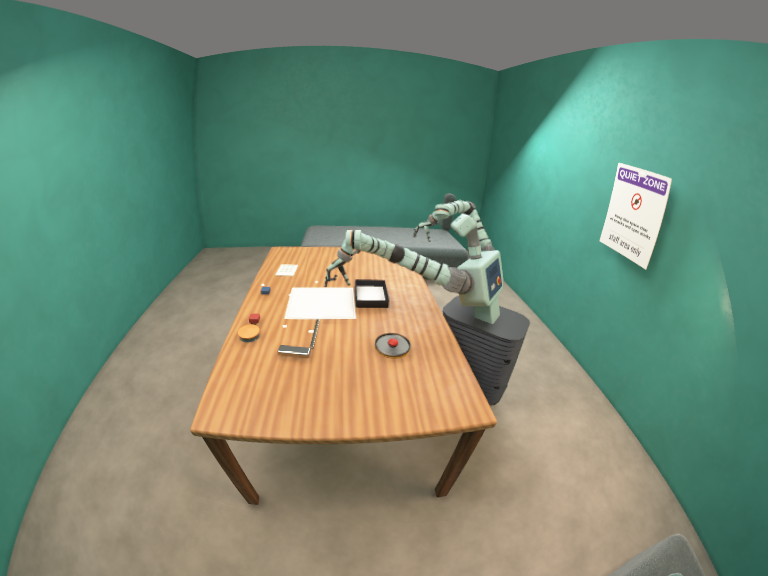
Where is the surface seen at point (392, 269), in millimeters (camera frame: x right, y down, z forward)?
(58, -126, 2041)

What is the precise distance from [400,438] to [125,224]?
301.6cm

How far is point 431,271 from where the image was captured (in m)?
1.36

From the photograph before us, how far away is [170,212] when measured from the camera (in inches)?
116.61

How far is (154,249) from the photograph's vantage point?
2669 mm

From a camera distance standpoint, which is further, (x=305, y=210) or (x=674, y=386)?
(x=305, y=210)

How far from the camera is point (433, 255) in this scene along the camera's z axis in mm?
3400

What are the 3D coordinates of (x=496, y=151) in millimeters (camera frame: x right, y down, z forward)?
(1602, -1943, 3765)

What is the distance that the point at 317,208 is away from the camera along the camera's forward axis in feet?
13.35

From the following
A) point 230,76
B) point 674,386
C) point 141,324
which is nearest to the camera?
point 674,386

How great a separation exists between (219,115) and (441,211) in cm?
360.9

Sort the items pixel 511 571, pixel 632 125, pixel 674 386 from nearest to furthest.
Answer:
pixel 511 571, pixel 674 386, pixel 632 125

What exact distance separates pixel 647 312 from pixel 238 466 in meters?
2.69

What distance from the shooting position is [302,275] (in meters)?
1.86

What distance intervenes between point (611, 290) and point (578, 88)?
194.5 cm

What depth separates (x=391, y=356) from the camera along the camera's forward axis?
1.25 meters

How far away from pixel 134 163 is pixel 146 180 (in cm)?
29.2

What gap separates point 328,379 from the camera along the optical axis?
43.73 inches

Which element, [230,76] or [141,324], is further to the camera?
[230,76]

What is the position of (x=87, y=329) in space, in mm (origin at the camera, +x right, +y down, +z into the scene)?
(-2410, 337, 1570)

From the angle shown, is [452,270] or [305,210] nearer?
[452,270]

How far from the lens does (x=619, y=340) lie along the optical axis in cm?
187.1

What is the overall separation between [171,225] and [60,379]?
2.35 metres
